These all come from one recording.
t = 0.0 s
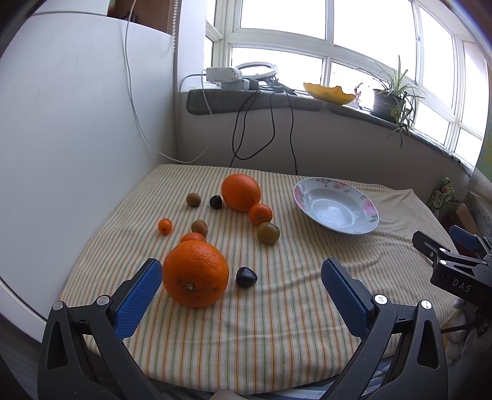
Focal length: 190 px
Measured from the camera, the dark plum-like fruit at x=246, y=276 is 206 mm away.
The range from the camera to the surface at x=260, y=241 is 272 mm.
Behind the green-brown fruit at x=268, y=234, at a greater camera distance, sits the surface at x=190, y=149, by 329 mm.
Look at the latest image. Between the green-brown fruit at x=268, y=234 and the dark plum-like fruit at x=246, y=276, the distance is 79 mm.
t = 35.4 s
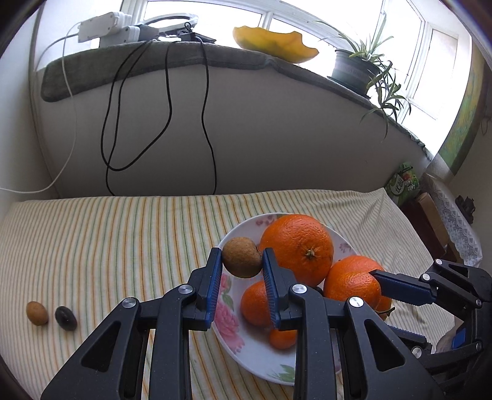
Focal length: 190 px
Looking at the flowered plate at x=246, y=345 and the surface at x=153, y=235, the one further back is the surface at x=153, y=235.
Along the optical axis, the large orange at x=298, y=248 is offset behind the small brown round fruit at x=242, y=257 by 34 mm.
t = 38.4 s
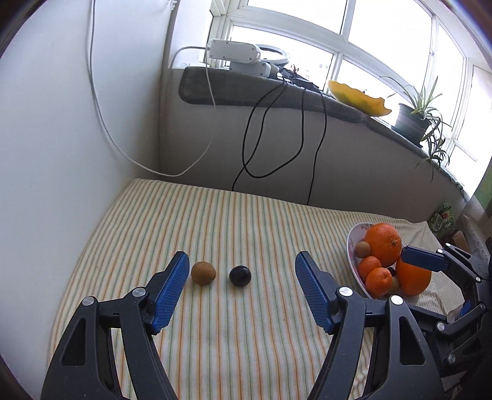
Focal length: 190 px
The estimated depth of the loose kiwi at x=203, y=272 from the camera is 182 mm.
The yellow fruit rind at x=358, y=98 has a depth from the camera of 347 mm.
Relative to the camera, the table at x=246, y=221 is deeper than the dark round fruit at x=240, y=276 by 84 mm.
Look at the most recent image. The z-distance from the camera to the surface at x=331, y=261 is 246 mm.
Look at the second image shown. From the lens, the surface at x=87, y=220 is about 171 mm away.
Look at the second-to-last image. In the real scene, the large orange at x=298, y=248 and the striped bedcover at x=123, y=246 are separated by 169 mm, point to point.
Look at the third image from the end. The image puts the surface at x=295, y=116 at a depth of 504 mm.
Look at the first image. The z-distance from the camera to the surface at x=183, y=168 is 458 mm.
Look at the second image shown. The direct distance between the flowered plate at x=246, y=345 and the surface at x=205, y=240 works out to 116 mm.
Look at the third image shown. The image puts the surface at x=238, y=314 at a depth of 172 mm.
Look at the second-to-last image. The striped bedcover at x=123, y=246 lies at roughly 164 mm from the camera.
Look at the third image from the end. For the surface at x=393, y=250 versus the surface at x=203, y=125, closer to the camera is the surface at x=393, y=250.
